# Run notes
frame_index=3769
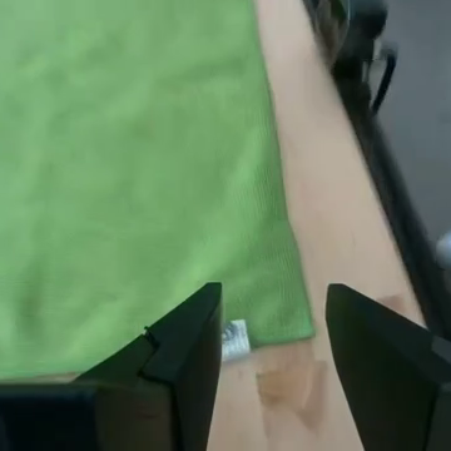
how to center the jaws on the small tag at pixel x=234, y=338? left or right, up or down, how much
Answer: 1.3 cm to the left and 7.3 cm down.
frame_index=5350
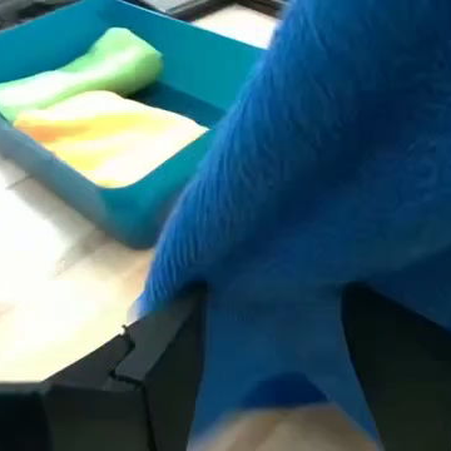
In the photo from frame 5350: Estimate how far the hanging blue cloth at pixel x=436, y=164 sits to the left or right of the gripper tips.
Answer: 2.6 cm to the right.
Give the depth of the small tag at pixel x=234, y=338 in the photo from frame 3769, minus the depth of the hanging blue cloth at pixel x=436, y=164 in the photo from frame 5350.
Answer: 14.1 cm.
